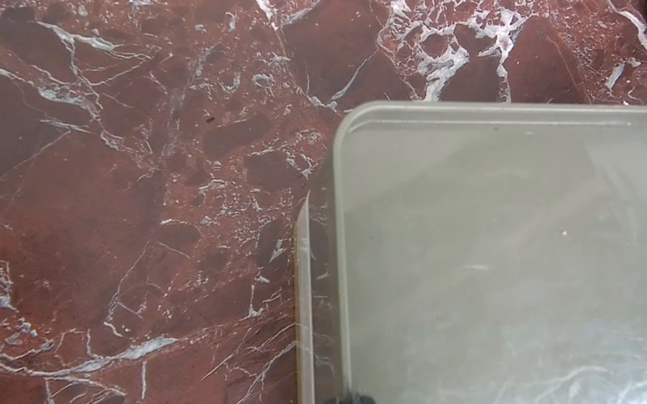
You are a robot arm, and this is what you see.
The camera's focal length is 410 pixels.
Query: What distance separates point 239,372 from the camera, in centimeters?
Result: 29.8 centimeters
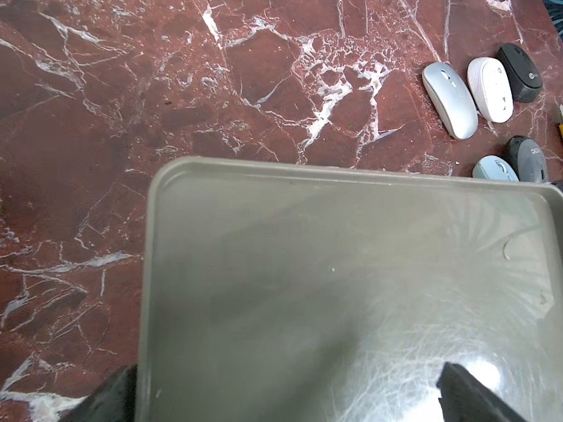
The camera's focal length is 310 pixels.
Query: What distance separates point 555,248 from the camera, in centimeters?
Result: 16.4 centimeters
